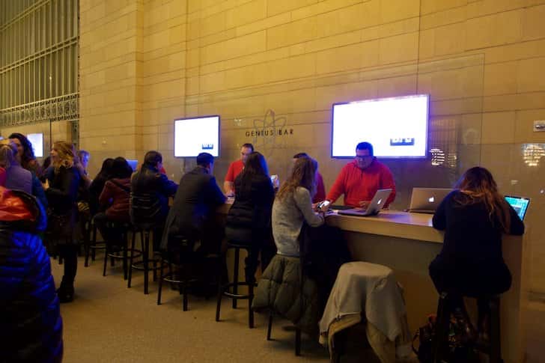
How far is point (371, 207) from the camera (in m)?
2.896
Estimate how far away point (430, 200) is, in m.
3.049
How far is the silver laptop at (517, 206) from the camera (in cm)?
271.3
